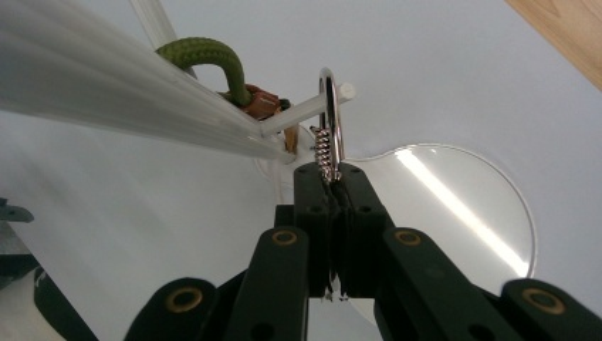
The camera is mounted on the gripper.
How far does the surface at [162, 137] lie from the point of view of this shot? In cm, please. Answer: 8.0 centimetres from the camera.
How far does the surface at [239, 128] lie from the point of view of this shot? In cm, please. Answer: 11.8 centimetres from the camera.
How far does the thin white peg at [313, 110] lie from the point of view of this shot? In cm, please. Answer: 10.9 centimetres from the camera.
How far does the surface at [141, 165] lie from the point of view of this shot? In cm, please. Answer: 30.8 centimetres from the camera.
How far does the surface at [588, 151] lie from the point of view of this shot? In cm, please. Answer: 25.2 centimetres from the camera.
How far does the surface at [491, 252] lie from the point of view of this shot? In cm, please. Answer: 25.2 centimetres from the camera.
